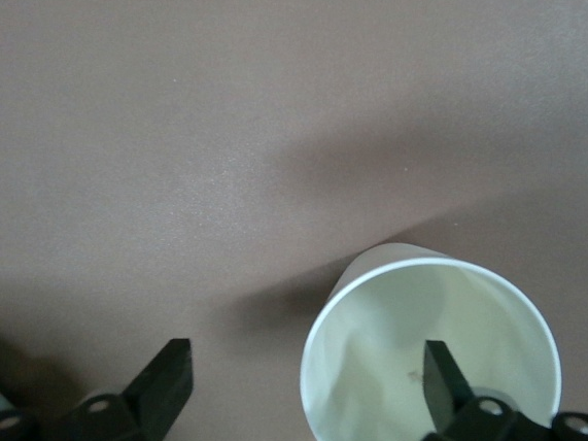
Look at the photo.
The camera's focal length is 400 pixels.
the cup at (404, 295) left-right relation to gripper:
right
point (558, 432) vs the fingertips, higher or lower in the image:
lower
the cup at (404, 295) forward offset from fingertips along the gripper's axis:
3.6 centimetres
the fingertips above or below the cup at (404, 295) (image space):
below
